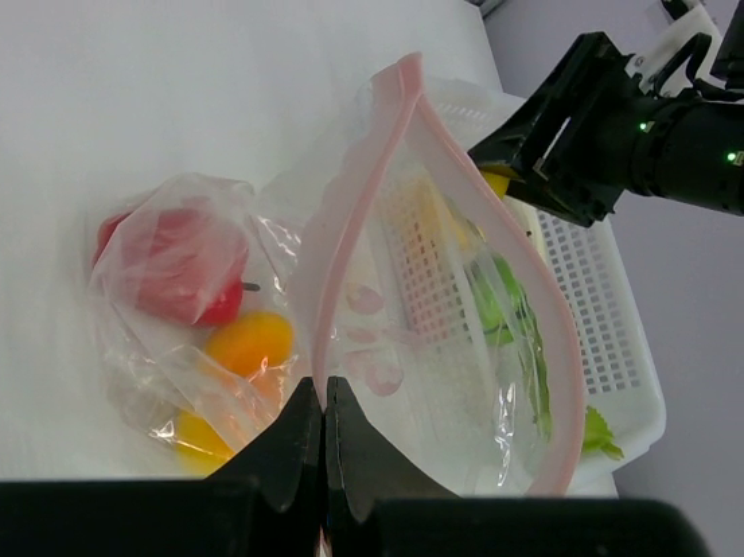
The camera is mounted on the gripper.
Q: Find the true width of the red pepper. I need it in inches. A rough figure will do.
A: 4
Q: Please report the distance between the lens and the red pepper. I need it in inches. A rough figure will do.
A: 13
